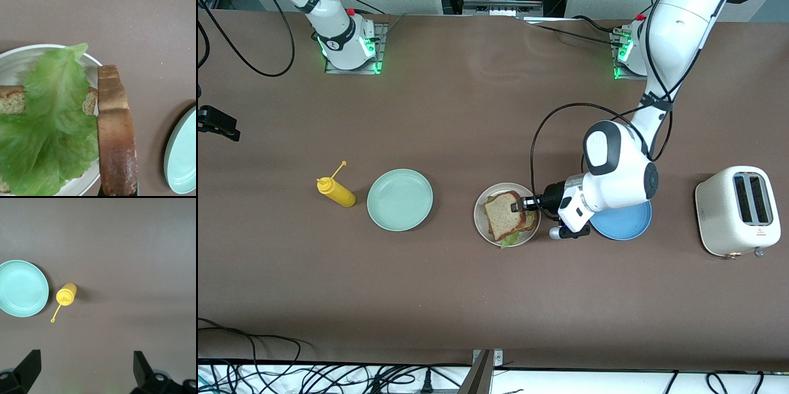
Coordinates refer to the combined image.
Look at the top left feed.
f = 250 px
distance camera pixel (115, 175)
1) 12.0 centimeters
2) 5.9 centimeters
1)
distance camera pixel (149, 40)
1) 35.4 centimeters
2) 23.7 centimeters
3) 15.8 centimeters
1)
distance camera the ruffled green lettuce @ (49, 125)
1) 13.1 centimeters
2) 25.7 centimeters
2)
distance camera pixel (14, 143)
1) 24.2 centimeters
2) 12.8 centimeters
1)
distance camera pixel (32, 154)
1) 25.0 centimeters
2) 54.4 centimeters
1)
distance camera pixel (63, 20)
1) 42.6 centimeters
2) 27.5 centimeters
2)
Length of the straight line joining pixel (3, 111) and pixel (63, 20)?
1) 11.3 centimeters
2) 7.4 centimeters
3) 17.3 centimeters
1)
